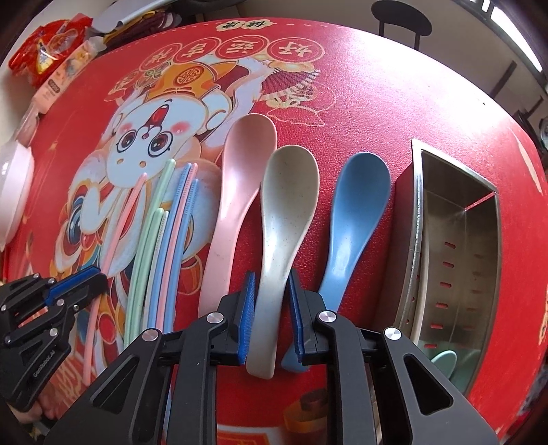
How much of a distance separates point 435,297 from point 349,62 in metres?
0.260

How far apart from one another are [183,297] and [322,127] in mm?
167

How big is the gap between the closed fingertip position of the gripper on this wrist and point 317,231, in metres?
0.046

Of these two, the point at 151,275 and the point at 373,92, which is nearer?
the point at 151,275

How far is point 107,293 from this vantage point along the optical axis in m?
0.133

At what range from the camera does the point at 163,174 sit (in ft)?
0.496

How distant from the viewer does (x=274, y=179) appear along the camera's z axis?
0.130 metres

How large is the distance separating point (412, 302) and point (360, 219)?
72mm

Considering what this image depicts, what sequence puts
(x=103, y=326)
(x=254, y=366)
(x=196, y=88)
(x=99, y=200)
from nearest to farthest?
1. (x=254, y=366)
2. (x=103, y=326)
3. (x=99, y=200)
4. (x=196, y=88)

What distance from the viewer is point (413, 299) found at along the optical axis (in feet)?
0.383

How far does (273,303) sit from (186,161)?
12.7cm

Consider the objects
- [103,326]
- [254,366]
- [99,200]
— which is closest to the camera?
[254,366]

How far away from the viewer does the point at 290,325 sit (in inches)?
4.77

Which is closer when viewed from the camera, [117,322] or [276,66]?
[117,322]

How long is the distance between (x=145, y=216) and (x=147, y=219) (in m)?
0.011

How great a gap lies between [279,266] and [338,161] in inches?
3.59

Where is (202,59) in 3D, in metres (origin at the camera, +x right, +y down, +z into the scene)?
(-0.089, -0.221, 0.202)

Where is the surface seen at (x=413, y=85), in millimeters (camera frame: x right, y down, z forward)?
(178, -176, 171)

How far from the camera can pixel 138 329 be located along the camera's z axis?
0.122 metres

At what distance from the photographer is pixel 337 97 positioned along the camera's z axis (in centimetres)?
16.6

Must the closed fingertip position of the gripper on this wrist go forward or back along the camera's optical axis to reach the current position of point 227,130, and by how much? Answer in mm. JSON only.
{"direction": "forward", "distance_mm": 33}

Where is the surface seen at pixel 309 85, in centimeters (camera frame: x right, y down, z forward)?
(3.9, -14.0, 17.2)

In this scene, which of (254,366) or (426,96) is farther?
(426,96)

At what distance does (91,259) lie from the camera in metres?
0.142

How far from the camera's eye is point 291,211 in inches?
4.94

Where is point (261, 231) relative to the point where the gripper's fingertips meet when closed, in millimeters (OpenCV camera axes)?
(-6, -34, 9)

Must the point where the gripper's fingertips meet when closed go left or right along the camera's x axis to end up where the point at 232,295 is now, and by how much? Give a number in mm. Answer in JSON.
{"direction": "left", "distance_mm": 20}
